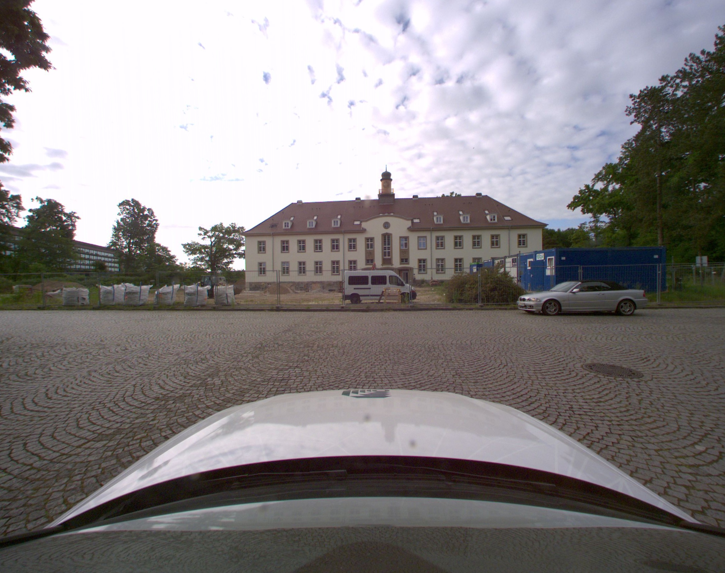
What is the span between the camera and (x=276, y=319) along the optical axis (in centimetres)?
1140

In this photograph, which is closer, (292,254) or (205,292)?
(205,292)

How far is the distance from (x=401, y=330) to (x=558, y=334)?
4.01 meters

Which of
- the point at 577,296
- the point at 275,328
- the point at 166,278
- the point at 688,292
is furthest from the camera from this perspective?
the point at 166,278

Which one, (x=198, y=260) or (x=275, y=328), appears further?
(x=198, y=260)

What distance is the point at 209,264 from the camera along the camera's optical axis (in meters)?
77.5

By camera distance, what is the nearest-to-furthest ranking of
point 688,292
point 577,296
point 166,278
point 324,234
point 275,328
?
point 275,328 → point 577,296 → point 688,292 → point 324,234 → point 166,278

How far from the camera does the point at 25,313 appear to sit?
15285mm

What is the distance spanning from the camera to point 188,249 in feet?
246

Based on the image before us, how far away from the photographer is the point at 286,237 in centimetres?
5051

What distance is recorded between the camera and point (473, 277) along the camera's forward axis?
55.9 feet

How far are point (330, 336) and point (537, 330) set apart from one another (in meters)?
5.71

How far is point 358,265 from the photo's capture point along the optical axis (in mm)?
49473

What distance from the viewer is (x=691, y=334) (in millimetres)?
7311

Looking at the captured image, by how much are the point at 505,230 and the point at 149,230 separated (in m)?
82.6

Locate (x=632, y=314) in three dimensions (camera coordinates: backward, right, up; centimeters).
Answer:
(-1095, 1010, -101)

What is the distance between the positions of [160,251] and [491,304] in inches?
3184

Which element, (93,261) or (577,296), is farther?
(93,261)

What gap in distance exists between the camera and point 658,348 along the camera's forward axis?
603cm

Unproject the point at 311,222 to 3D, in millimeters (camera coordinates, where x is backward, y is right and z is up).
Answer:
(-51064, -9077, 11193)

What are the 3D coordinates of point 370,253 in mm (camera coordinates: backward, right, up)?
(-49162, 1378, 5488)

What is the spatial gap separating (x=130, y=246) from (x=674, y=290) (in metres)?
94.6

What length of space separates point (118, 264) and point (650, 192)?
10401 cm
